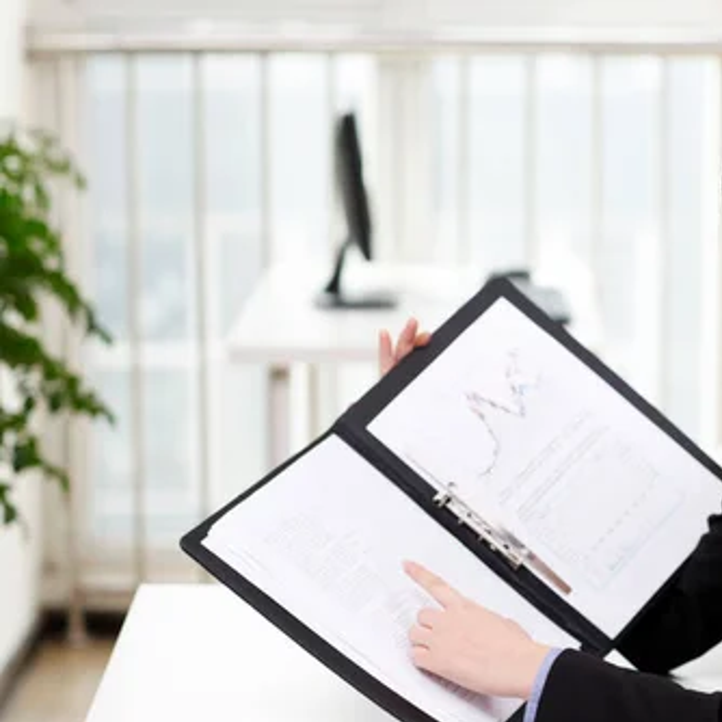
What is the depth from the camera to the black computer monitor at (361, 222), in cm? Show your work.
Edges: (353, 111), (353, 310)
Physical size across the line of sight ~ 29.8 cm
Size in pixels = 310 - 111 = 199 px
Focal length ~ 2880 px
Depth = focal length * physical size / size in pixels = 2880 * 29.8 / 199 = 431.3 cm
